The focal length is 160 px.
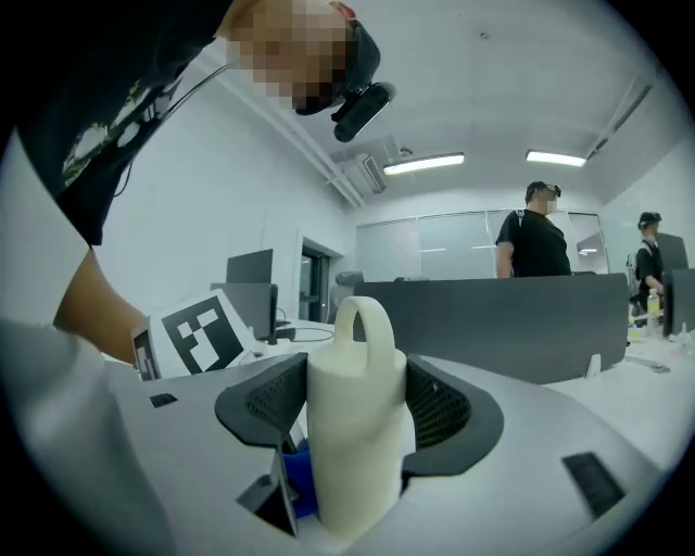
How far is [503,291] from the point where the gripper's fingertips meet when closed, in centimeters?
38.8

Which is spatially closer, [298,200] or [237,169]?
[237,169]

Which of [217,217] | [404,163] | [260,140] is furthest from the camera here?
[404,163]

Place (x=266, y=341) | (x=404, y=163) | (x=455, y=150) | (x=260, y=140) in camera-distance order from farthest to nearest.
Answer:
1. (x=455, y=150)
2. (x=404, y=163)
3. (x=260, y=140)
4. (x=266, y=341)

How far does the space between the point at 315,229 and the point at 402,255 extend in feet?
4.870

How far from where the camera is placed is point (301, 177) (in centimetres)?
213.6

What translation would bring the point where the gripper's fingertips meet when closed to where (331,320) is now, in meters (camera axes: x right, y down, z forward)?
(-0.224, 0.396, 1.548)

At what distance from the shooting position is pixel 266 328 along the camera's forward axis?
601 millimetres

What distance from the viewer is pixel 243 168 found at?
134.8 cm

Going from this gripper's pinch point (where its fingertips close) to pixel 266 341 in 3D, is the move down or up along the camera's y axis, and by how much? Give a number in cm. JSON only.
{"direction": "down", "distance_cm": 18.6}

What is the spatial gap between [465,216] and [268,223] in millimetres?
2811

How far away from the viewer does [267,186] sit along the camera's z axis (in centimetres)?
164.7

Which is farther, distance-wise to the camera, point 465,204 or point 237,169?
point 465,204

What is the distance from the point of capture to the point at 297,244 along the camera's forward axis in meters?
2.109

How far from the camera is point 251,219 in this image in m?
1.503

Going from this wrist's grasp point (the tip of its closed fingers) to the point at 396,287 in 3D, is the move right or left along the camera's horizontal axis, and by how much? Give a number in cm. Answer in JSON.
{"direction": "right", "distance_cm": 11.0}

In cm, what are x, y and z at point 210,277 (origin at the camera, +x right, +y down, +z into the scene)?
(-124.1, -0.1, 114.7)

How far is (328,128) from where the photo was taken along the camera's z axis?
2011 mm

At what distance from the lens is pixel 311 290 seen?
301.1cm

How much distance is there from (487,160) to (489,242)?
1543mm

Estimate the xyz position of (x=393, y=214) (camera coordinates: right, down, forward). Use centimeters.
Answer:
(71.5, -114.3, 281.5)

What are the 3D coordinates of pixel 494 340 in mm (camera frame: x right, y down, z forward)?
(321, 144, 293)

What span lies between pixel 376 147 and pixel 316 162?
1.175 m

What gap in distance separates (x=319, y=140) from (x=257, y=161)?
1316mm

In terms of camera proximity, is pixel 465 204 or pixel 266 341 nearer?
pixel 266 341

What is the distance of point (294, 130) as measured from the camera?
160.1 cm

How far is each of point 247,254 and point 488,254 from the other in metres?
2.929
